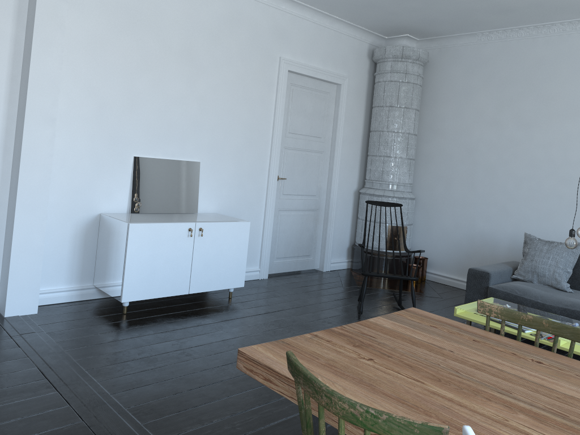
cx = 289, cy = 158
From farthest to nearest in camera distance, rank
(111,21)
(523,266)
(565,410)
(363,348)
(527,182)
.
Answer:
(527,182) > (523,266) > (111,21) > (363,348) > (565,410)

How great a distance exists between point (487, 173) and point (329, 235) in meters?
2.04

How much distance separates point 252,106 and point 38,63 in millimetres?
2209

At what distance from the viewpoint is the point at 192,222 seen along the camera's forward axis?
4.23 m

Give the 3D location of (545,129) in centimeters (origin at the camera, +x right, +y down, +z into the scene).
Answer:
(280, -31, 547)

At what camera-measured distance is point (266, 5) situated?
5363 millimetres

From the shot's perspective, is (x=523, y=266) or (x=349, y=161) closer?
(x=523, y=266)

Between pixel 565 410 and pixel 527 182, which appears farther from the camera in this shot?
pixel 527 182

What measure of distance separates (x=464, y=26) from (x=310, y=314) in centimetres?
375

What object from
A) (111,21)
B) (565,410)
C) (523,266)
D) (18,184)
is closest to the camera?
(565,410)

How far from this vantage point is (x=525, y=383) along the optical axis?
1553 millimetres

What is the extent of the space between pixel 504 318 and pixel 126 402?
1.91 m

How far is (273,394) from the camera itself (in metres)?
2.84

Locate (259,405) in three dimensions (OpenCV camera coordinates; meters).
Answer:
(-0.16, 1.34, 2.70)

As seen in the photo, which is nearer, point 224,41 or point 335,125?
point 224,41

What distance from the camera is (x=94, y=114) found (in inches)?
164

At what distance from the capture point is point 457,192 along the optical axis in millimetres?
6154

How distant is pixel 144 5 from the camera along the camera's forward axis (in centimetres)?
441

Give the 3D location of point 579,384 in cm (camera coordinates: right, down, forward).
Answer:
(92, 72, 158)

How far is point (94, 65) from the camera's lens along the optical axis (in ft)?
13.6

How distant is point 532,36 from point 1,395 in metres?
5.83

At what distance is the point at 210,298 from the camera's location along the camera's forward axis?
15.1 feet

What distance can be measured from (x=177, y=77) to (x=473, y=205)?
3.76 m
